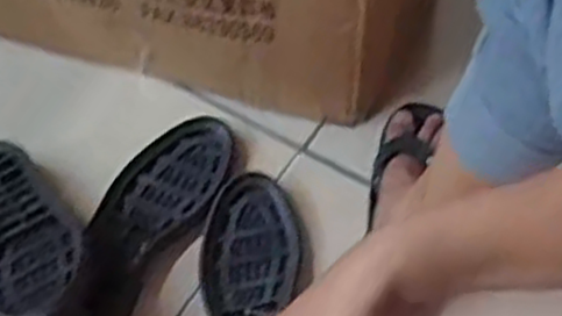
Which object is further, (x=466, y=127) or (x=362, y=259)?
(x=466, y=127)

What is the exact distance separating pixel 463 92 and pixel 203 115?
383 millimetres

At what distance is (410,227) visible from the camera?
0.373m

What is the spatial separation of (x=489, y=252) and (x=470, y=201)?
23 mm

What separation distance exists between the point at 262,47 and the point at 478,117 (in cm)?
32.2

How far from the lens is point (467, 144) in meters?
0.611

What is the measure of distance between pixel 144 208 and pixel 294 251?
16.2 cm

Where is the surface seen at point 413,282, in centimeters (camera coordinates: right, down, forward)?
(5.7, 5.4, 37.1)

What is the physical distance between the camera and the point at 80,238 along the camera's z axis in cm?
76.4

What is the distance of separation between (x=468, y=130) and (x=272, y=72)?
0.319 metres

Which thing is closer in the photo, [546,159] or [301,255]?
[546,159]

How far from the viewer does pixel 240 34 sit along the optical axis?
0.850 metres

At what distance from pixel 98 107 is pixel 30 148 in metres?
0.087

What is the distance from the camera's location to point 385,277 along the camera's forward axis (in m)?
0.371

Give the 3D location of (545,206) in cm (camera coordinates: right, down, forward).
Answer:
(11.0, 2.0, 35.6)

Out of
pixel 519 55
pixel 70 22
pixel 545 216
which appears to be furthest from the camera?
pixel 70 22

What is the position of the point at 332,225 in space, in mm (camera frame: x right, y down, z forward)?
(50, 67, 851)

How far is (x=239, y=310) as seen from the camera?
805 mm

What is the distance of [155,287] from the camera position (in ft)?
2.743

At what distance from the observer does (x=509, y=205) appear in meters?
0.360

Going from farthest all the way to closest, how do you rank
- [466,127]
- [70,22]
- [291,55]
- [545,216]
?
[70,22], [291,55], [466,127], [545,216]

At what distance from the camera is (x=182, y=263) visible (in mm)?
845

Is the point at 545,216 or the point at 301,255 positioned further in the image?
the point at 301,255
